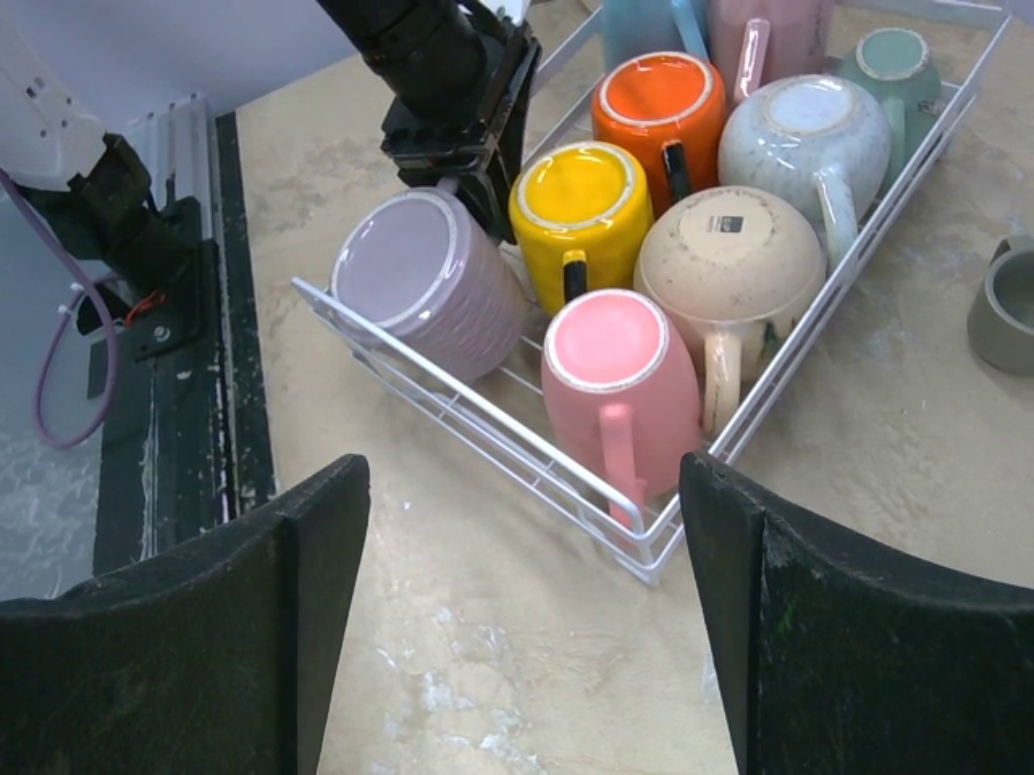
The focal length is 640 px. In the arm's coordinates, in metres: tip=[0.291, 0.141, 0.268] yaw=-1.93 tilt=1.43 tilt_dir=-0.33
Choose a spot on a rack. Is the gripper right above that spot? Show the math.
Rack: at (496, 415)
Spot straight below the gripper: (636, 642)
Error right in the image ≈ -0.043 m
Error up in the image ≈ 0.081 m
Image right, in the arm's axes = (cos(yaw), sin(yaw)) = (cos(-1.93), sin(-1.93)) = (-0.352, -0.936)
Image up, in the arm's axes = (-sin(yaw), cos(yaw)) = (0.936, -0.352)
Move = error right × image right + error up × image up = -0.043 × (-0.352, -0.936) + 0.081 × (0.936, -0.352) = (0.091, 0.012) m
New position = tip + move = (0.291, 0.141) + (0.091, 0.012) = (0.382, 0.153) m
Distance to move = √(0.091² + 0.012²) = 0.092 m
Lined up (within 0.02 m)? 0.092 ≥ 0.02, so no
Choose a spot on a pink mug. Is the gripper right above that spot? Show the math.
Pink mug: at (619, 378)
Spot straight below the gripper: (636, 642)
Error right in the image ≈ 0.015 m, after correcting for the viewing angle (in raw pixels, the point is left of the landing spot)
Error up in the image ≈ 0.087 m
Image right, in the arm's axes = (cos(yaw), sin(yaw)) = (cos(-1.93), sin(-1.93)) = (-0.352, -0.936)
Image up, in the arm's axes = (-sin(yaw), cos(yaw)) = (0.936, -0.352)
Move = error right × image right + error up × image up = 0.015 × (-0.352, -0.936) + 0.087 × (0.936, -0.352) = (0.076, -0.045) m
New position = tip + move = (0.291, 0.141) + (0.076, -0.045) = (0.367, 0.096) m
Distance to move = √(0.076² + (-0.045)²) = 0.088 m
Lined up (within 0.02 m)? 0.088 ≥ 0.02, so no
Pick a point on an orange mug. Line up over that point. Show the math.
Orange mug: at (658, 105)
Spot straight below the gripper: (636, 642)
Error right in the image ≈ 0.053 m
Error up in the image ≈ 0.287 m
Image right, in the arm's axes = (cos(yaw), sin(yaw)) = (cos(-1.93), sin(-1.93)) = (-0.352, -0.936)
Image up, in the arm's axes = (-sin(yaw), cos(yaw)) = (0.936, -0.352)
Move = error right × image right + error up × image up = 0.053 × (-0.352, -0.936) + 0.287 × (0.936, -0.352) = (0.250, -0.151) m
New position = tip + move = (0.291, 0.141) + (0.250, -0.151) = (0.541, -0.010) m
Distance to move = √(0.250² + (-0.151)²) = 0.292 m
Lined up before the move (within 0.02 m)? 0.292 ≥ 0.02, so no
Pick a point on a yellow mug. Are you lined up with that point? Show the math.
Yellow mug: at (579, 202)
Spot straight below the gripper: (636, 642)
Error right in the image ≈ 0.001 m
Error up in the image ≈ 0.218 m
Image right, in the arm's axes = (cos(yaw), sin(yaw)) = (cos(-1.93), sin(-1.93)) = (-0.352, -0.936)
Image up, in the arm's axes = (-sin(yaw), cos(yaw)) = (0.936, -0.352)
Move = error right × image right + error up × image up = 0.001 × (-0.352, -0.936) + 0.218 × (0.936, -0.352) = (0.204, -0.078) m
New position = tip + move = (0.291, 0.141) + (0.204, -0.078) = (0.495, 0.063) m
Distance to move = √(0.204² + (-0.078)²) = 0.218 m
Lined up (within 0.02 m)? 0.218 ≥ 0.02, so no
